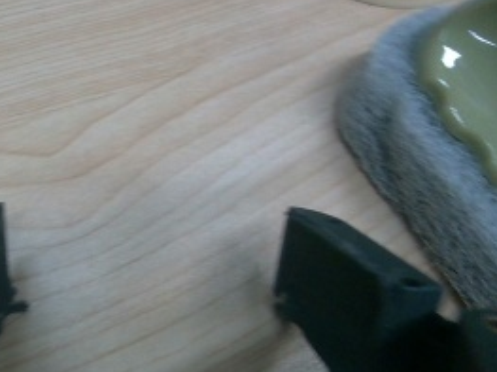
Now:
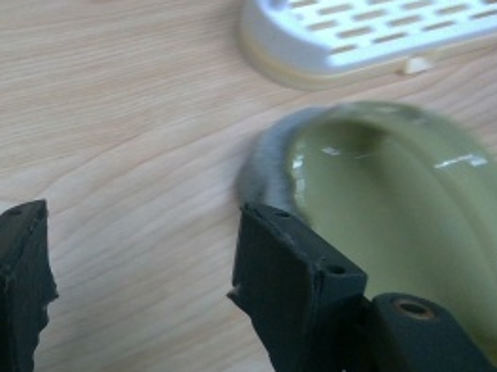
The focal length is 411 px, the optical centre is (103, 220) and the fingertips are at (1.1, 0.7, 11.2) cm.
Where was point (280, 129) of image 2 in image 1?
[400, 34]
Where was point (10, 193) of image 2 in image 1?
[27, 146]
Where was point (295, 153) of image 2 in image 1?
[439, 52]
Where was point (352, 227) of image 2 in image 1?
out of view
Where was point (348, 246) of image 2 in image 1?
out of view
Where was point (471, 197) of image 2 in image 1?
out of view
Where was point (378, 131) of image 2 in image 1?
out of view
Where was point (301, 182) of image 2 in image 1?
[455, 92]
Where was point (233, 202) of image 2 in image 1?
[334, 143]
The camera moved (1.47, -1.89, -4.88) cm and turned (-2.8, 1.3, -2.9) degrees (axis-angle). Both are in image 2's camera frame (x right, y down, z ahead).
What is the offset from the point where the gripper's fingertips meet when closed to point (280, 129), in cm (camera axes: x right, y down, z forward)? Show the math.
In image 1: (400, 34)
Lens distortion: small
Corrected for the turn = (400, 34) rotated by (2.8, -1.3, 2.9) degrees = (402, 28)
Disparity in x = 402 − 280 = 122 px
Pixels from centre = 402 − 103 = 299 px
Depth = (focal length × move right − pixels from centre × move ahead) / disparity = (411 × 1.47 − 299 × (-4.88)) / 122 = (604.17 − (-1459.12)) / 122 = 2063.29 / 122 = 16.9 cm
Right of the camera = (x − centre x) × depth / focal length = (280 − 103) × 16.9 / 411 = 7.3 cm
Down from the camera = (y − centre y) × depth / focal length = (129 − 220) × 16.9 / 411 = -3.7 cm
From the fingertips = (right, down, depth) − fingertips = (7.3, -3.7, 16.9) − (1.1, 0.7, 11.2) = (6.2, -4.4, 5.7) cm
Would closing now pinch that exact spot? no
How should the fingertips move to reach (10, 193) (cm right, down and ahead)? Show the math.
In image 1: (27, 146)
Lens distortion: small
Corrected for the turn = (27, 146) rotated by (2.8, -1.3, 2.9) degrees = (21, 121)
Disparity in y = 121 − 193 = -72 px
Pixels from centre = 121 − 220 = -99 px
Depth = (focal length × move down − pixels from centre × move ahead) / disparity = (411 × (-1.89) − (-99) × (-4.88)) / (-72) = (-776.79 − 483.12) / (-72) = -1259.91 / (-72) = 17.5 cm
Right of the camera = (x − centre x) × depth / focal length = (10 − 103) × 17.5 / 411 = -4.0 cm
Down from the camera = (y − centre y) × depth / focal length = (193 − 220) × 17.5 / 411 = -1.1 cm
From the fingertips = (right, down, depth) − fingertips = (-4.0, -1.1, 17.5) − (1.1, 0.7, 11.2) = (-5.1, -1.8, 6.3) cm
Would closing now pinch that exact spot? no
